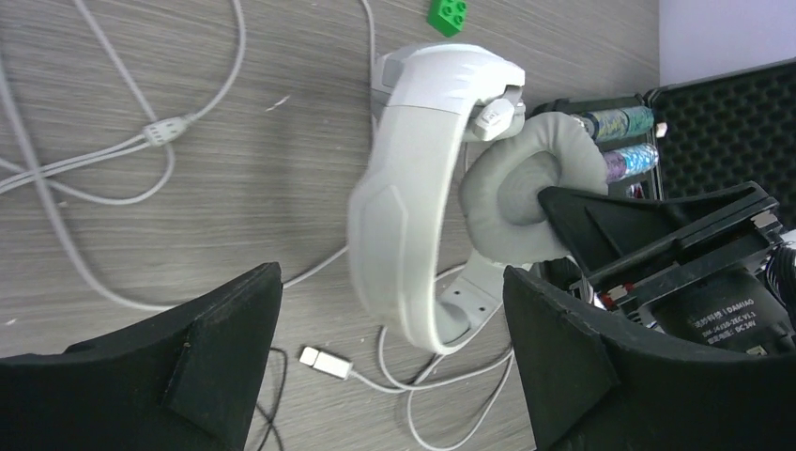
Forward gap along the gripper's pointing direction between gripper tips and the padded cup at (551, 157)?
0.138 metres

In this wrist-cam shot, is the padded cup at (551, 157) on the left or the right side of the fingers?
Right

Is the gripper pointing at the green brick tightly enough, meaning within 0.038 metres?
No

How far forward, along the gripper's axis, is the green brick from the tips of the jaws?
0.340 metres

